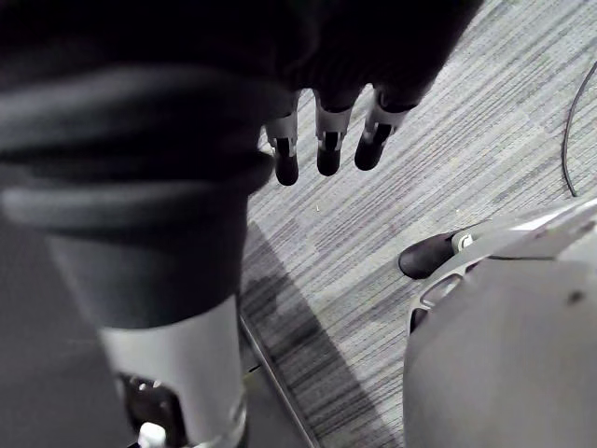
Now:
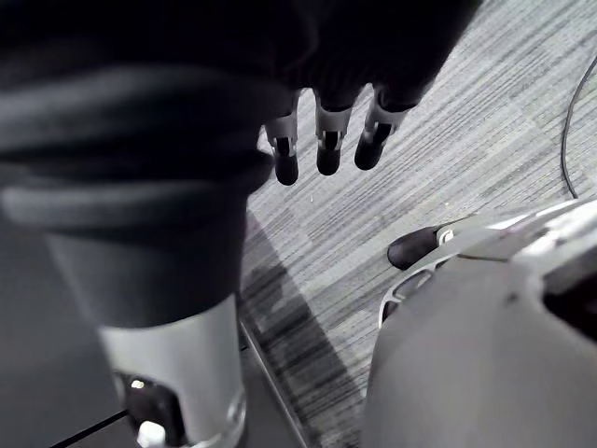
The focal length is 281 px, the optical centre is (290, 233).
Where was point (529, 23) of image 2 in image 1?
[531, 31]
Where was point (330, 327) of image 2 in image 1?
[341, 340]
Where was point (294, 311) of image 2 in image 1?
[302, 324]
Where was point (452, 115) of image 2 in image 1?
[459, 122]
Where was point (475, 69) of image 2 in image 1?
[480, 77]
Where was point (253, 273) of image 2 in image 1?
[259, 286]
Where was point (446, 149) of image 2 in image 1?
[454, 156]
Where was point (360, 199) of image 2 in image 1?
[368, 207]
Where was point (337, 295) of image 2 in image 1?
[347, 306]
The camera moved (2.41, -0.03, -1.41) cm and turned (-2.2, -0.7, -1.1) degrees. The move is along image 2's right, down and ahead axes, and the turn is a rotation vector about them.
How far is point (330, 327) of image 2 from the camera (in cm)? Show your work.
In image 1: (341, 340)
Lens distortion: small
Corrected for the turn = (341, 340) rotated by (2.2, 0.7, 1.1) degrees = (342, 329)
Parallax in x = 342 - 330 = 12 px
Pixels from centre = 342 - 290 = 52 px
Depth = (focal length × move right - pixels from centre × move ahead) / parallax = (281 × 2.41 - 52 × (-1.41)) / 12 = (677.21 - (-73.32)) / 12 = 750.53 / 12 = 62.5 cm
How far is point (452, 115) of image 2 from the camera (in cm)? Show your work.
In image 1: (459, 122)
Lens distortion: small
Corrected for the turn = (459, 122) rotated by (2.2, 0.7, 1.1) degrees = (469, 112)
Parallax in x = 469 - 452 = 17 px
Pixels from centre = 469 - 290 = 179 px
Depth = (focal length × move right - pixels from centre × move ahead) / parallax = (281 × 2.41 - 179 × (-1.41)) / 17 = (677.21 - (-252.39)) / 17 = 929.6 / 17 = 54.7 cm
